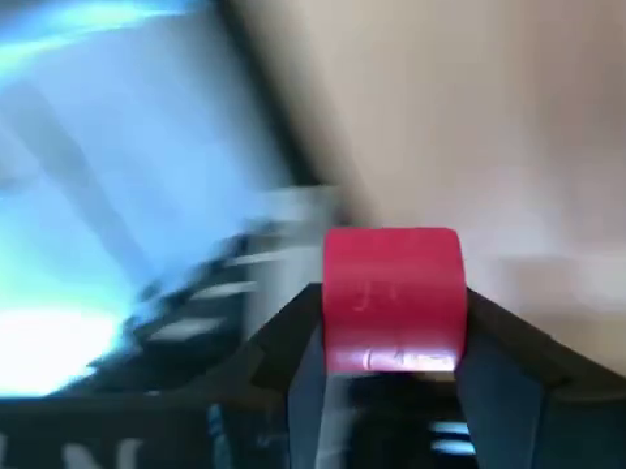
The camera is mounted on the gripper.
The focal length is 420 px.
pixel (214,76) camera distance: 15.8 centimetres.
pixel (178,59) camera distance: 16.2 centimetres.
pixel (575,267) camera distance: 12.9 centimetres.
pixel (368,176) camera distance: 14.9 centimetres.
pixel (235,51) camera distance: 14.8 centimetres.
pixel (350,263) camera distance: 8.8 centimetres.
